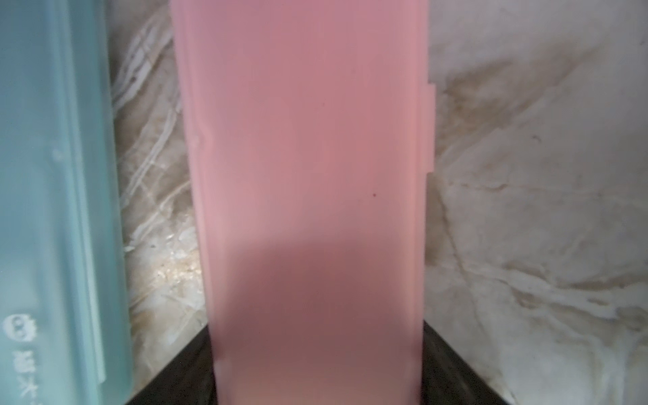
The camera depth at the spot at (x=441, y=275) is 0.093 m.
The camera depth at the spot at (x=57, y=214) is 0.073 m.
The camera depth at the spot at (x=529, y=319) is 0.096 m.
The camera depth at the spot at (x=99, y=274) is 0.080 m.
The camera depth at the spot at (x=558, y=311) is 0.095 m.
